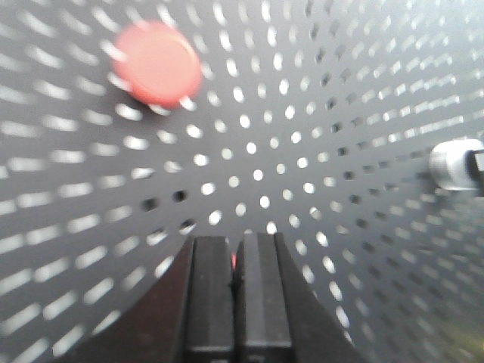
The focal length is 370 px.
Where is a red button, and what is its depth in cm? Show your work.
Position in the image: (157, 62)
Opposite edges: (126, 84), (188, 41)
Apparent span = √((188 − 126)² + (84 − 41)²) = 75 px
Actual span ≈ 3.6 cm
Distance from the camera = focal length × actual span / apparent span = 370 × 3.6 / 75 = 17.8 cm
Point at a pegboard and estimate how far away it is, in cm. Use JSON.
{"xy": [302, 151], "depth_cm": 22.5}
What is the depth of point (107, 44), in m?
0.189
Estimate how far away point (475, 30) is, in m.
0.304
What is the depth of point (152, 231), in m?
0.187
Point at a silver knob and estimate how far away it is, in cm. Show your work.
Position in the image: (453, 163)
Opposite edges: (456, 140), (456, 190)
Apparent span = 190 − 140 = 50 px
Actual span ≈ 3.6 cm
Distance from the camera = focal length × actual span / apparent span = 370 × 3.6 / 50 = 26.6 cm
